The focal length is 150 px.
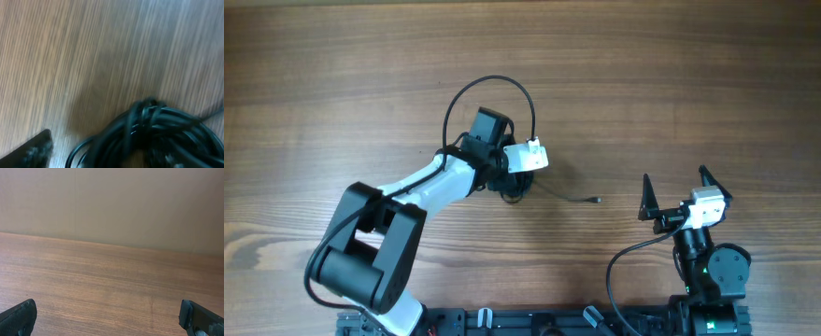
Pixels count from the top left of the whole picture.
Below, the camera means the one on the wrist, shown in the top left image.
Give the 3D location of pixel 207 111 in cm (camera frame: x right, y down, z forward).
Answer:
(5.9, 1.7, 9.7)

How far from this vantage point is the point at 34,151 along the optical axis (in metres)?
0.068

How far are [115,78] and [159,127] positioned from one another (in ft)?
0.139

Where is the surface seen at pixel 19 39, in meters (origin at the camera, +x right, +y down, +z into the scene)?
(-0.078, -0.037, 0.121)

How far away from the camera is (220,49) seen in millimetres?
97

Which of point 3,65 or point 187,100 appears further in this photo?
point 3,65

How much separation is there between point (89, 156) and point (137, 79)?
6.3cm

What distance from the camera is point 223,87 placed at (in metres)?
0.096

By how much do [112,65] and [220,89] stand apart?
0.224ft

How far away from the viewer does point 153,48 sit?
4.07 inches

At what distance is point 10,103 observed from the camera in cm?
12.0

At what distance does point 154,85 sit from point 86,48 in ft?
0.180

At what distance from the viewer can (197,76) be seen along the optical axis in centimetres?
9.8

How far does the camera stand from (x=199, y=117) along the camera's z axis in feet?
0.319

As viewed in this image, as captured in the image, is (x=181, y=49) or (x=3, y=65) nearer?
(x=181, y=49)

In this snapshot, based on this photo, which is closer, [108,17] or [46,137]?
[46,137]

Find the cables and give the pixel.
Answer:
(165, 133)

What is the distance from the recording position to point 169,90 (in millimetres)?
101
